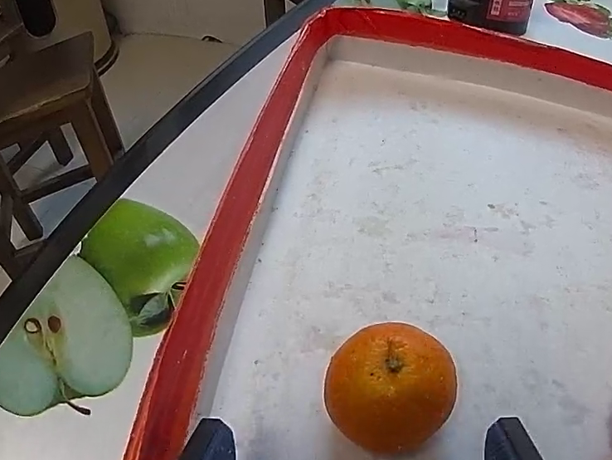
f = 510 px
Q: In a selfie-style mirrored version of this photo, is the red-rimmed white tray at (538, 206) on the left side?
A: yes
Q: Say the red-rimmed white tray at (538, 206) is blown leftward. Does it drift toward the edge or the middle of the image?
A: the middle
